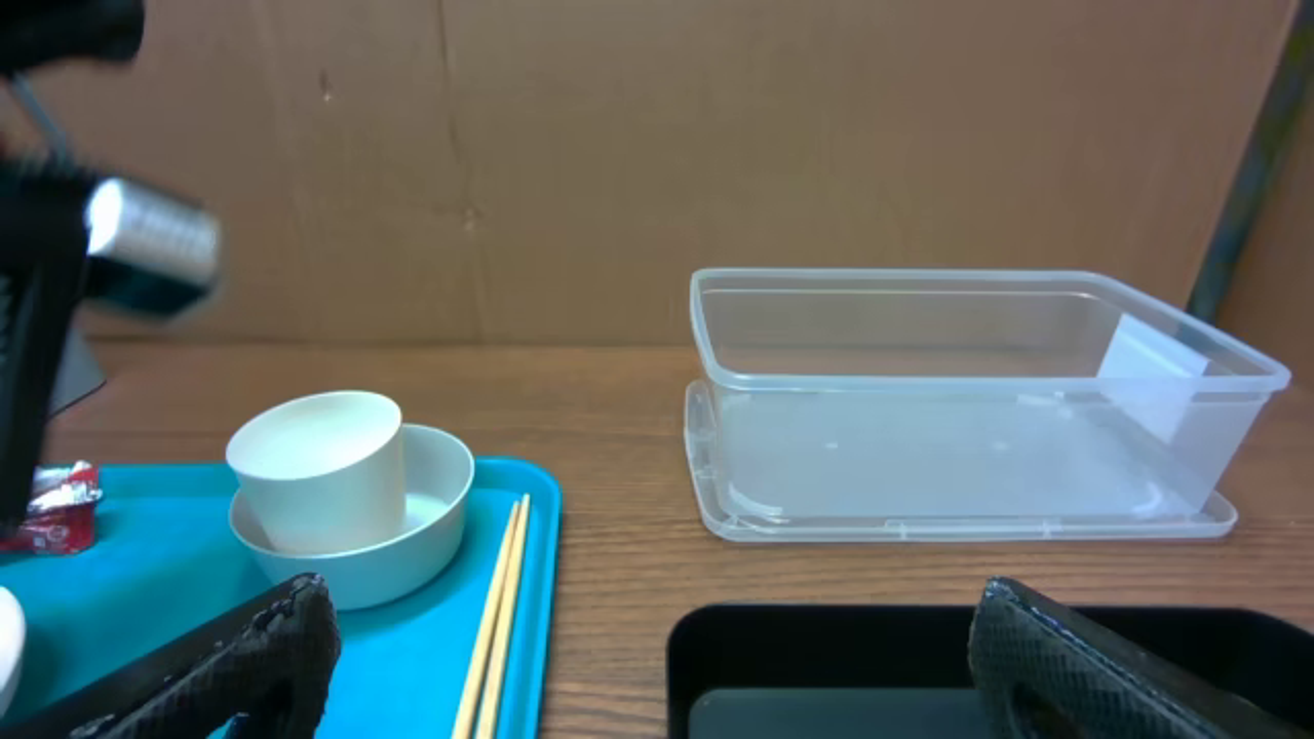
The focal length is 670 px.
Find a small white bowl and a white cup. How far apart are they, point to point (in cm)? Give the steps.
Small white bowl: at (376, 573), depth ≈ 32.2 cm
White cup: at (317, 450), depth ≈ 31.6 cm
Offset in the image plane ≈ 6.6 cm
Depth offset = 32.2 - 31.6 = 0.6 cm
Straight-line distance = sqrt(offset in the image plane^2 + depth offset^2) = sqrt(6.6^2 + 0.6^2) = 6.6 cm
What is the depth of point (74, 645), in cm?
31.2
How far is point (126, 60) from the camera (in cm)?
24.3
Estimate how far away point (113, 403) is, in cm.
53.6
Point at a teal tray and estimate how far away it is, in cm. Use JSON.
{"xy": [116, 598], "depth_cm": 33.9}
